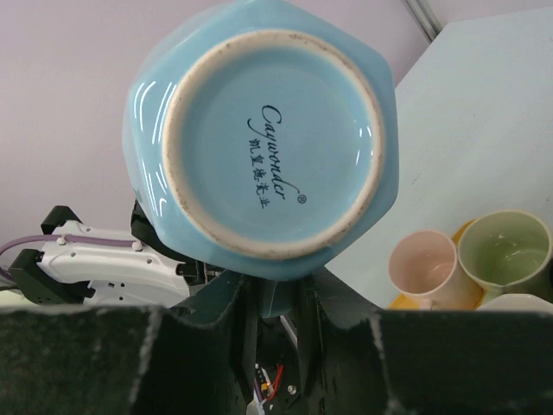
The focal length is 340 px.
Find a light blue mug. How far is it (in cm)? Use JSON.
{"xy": [260, 129], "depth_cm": 9.0}
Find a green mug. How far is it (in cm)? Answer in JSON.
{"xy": [505, 245], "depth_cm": 39.4}
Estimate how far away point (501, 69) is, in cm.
59.2
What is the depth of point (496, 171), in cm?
49.2
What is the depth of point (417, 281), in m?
0.452
